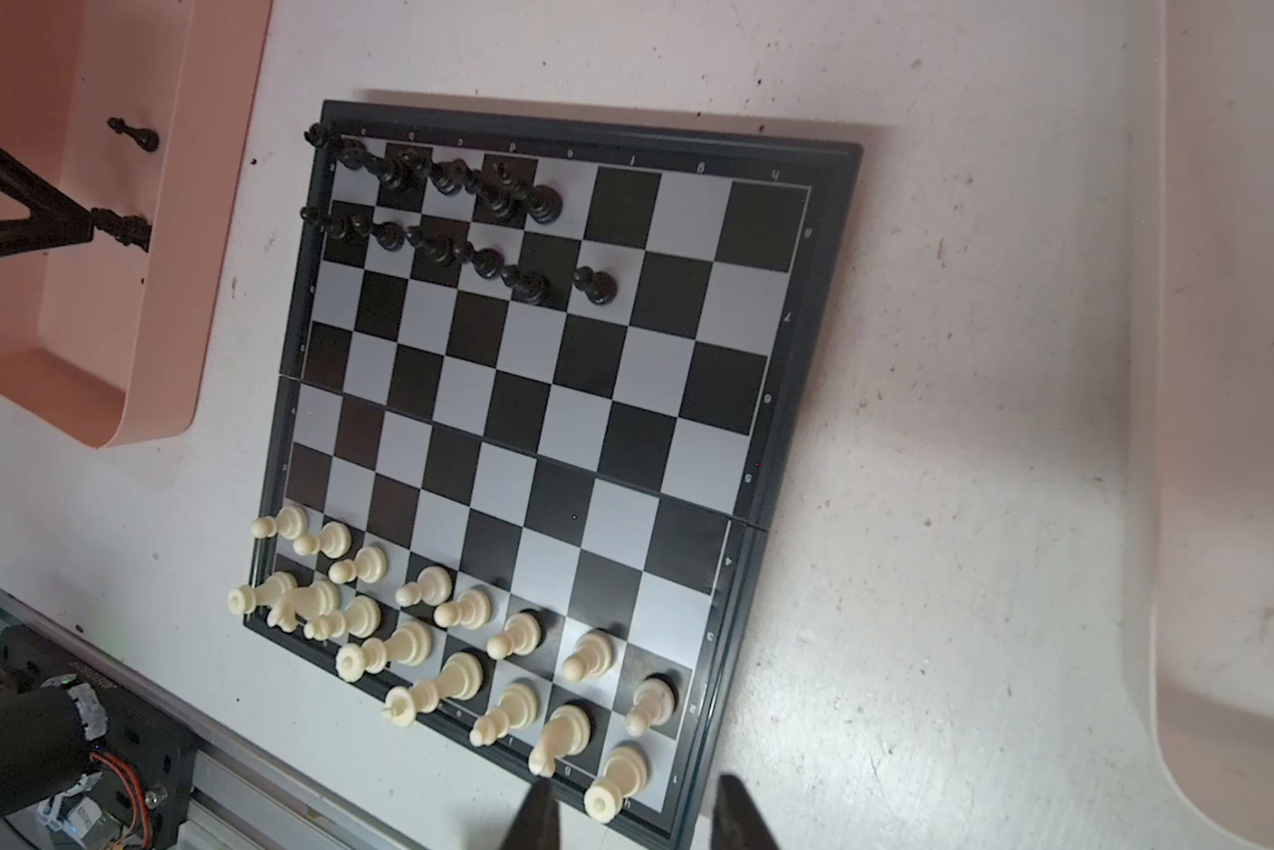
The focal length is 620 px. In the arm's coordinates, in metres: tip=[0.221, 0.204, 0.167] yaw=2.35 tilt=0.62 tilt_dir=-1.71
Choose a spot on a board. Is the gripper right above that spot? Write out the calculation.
Board: at (553, 448)
Going straight down, the gripper lands at: (781, 605)
Offset right in the picture ≈ -0.087 m
Offset up in the picture ≈ 0.057 m
Picture right, in the arm's axes = (cos(yaw), sin(yaw)) = (cos(2.35), sin(2.35)) = (-0.703, 0.711)
Picture up, in the arm's axes = (-sin(yaw), cos(yaw)) = (-0.711, -0.703)
Move = offset right × picture right + offset up × picture up = -0.087 × (-0.703, 0.711) + 0.057 × (-0.711, -0.703) = (0.021, -0.102) m
Target = tip + move = (0.221, 0.204) + (0.021, -0.102) = (0.242, 0.102) m
Distance to move = √(0.021² + (-0.102)²) = 0.104 m
Lined up (within 0.02 m)? 0.104 ≥ 0.02, so no
